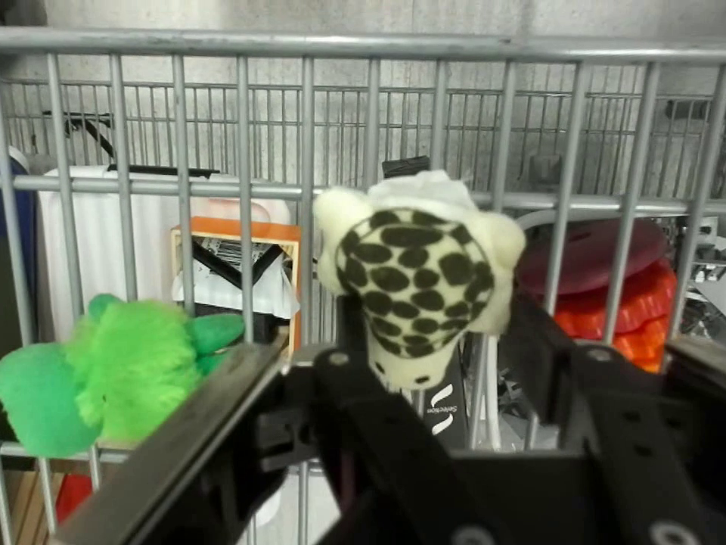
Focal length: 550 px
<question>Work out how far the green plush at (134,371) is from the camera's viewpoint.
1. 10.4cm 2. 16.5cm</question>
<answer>2. 16.5cm</answer>
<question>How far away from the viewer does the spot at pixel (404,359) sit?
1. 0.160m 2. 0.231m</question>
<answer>1. 0.160m</answer>
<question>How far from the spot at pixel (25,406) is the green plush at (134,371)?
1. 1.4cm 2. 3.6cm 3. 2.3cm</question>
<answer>2. 3.6cm</answer>
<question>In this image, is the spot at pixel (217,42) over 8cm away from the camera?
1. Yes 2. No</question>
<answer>1. Yes</answer>
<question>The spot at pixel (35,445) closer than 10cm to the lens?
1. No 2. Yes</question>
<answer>1. No</answer>
